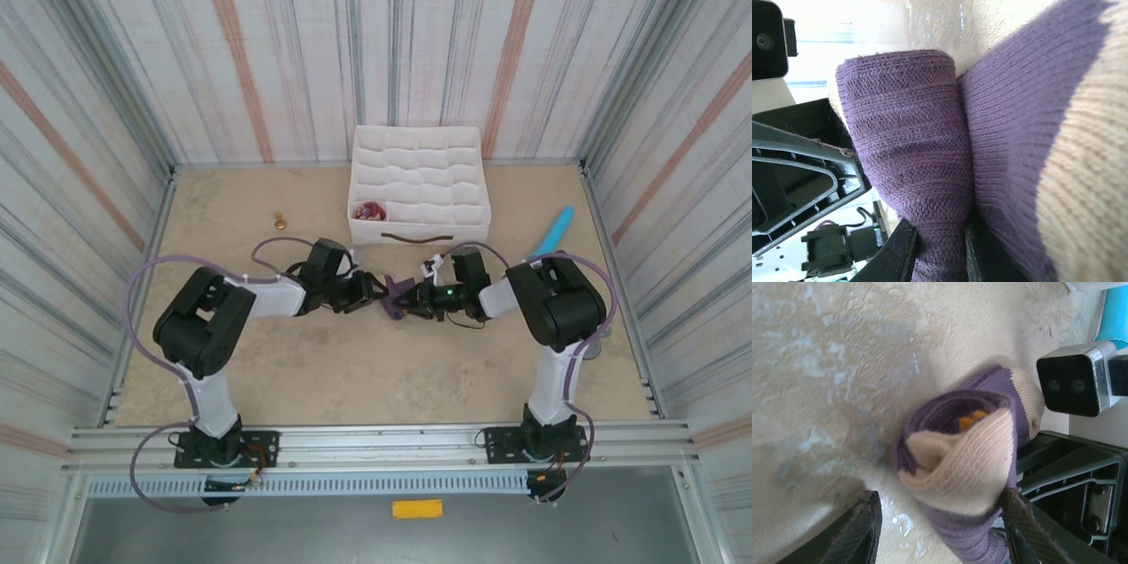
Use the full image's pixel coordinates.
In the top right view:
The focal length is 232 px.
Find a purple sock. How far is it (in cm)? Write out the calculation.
Location: (905, 135)
Opposite edges: (868, 178), (971, 157)
Span in pixels = √((971 - 868)² + (178 - 157)²) = 105 px
Real span ≈ 3.9 cm
Distance = focal length · real span / span in pixels = 232 · 3.9 / 105 = 8.6 cm
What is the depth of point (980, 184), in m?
0.08
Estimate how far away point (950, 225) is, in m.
0.08
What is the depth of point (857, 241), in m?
0.45
